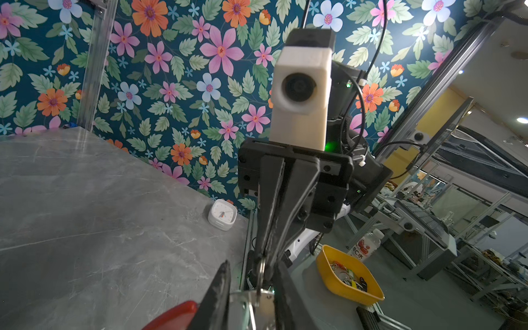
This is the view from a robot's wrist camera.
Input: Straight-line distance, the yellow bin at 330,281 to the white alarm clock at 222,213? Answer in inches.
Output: roughly 16.8 inches
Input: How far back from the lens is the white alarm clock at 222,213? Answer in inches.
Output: 24.8 inches or so.
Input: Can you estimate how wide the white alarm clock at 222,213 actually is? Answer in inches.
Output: I'd put it at 3.5 inches.
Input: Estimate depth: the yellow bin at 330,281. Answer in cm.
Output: I'd say 62.9 centimetres.
